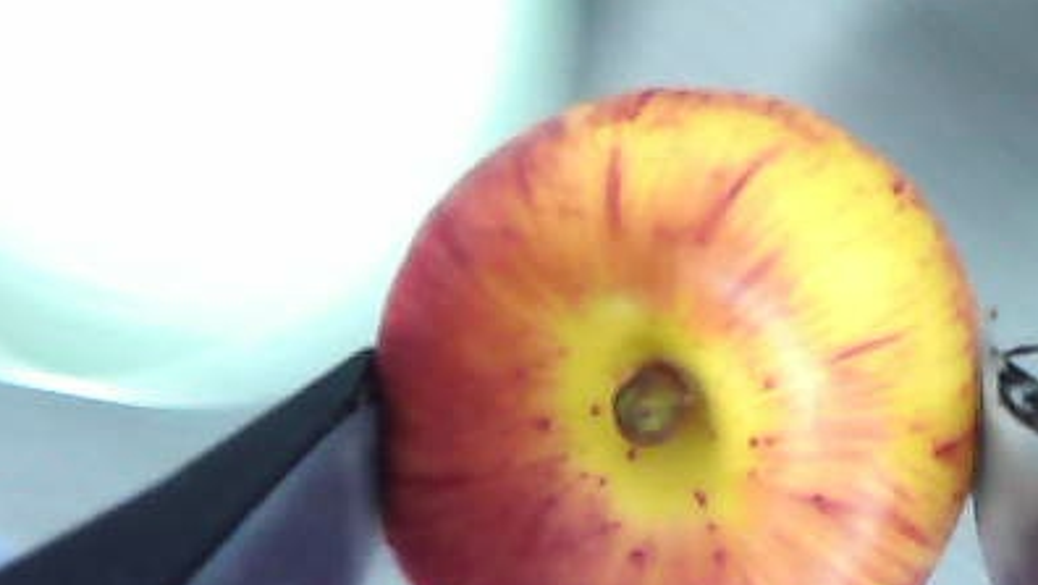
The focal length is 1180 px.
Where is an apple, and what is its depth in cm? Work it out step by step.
Position in the image: (677, 339)
Edge pixels: (390, 417), (976, 381)
Size in pixels = √((976 − 390)² + (417 − 381)²) = 587 px
Actual size ≈ 6.3 cm
Depth = focal length × actual size / size in pixels = 1180 × 6.3 / 587 = 12.7 cm
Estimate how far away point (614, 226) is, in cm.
12.7
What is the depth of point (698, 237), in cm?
12.5
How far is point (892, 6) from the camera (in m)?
0.263
